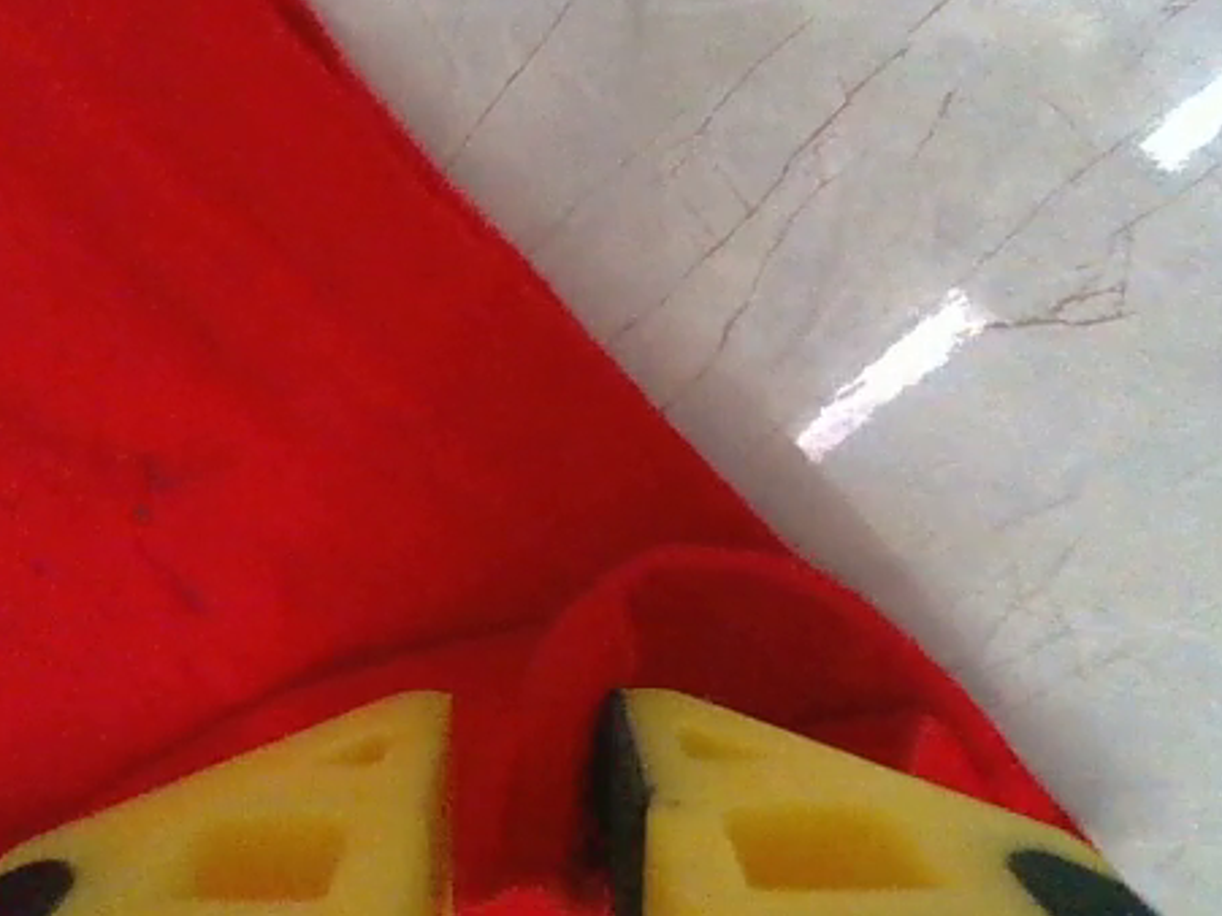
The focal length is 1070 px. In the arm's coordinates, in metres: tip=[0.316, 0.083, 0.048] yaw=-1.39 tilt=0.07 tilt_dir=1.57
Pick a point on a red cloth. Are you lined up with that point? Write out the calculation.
Red cloth: pixel (123, 421)
Spot straight below the gripper: (532, 746)
Error right in the picture ≈ -0.050 m
Error up in the picture ≈ 0.010 m
Picture right, in the arm's axes = (cos(yaw), sin(yaw)) = (cos(-1.39), sin(-1.39)) = (0.180, -0.984)
Picture up, in the arm's axes = (-sin(yaw), cos(yaw)) = (0.984, 0.180)
Move = error right × picture right + error up × picture up = -0.050 × (0.180, -0.984) + 0.010 × (0.984, 0.180) = (0.001, 0.051) m
New position = tip + move = (0.316, 0.083) + (0.001, 0.051) = (0.317, 0.134) m
Length of the move = √(0.001² + 0.051²) = 0.051 m
Lined up (within 0.02 m)? 0.051 ≥ 0.02, so no
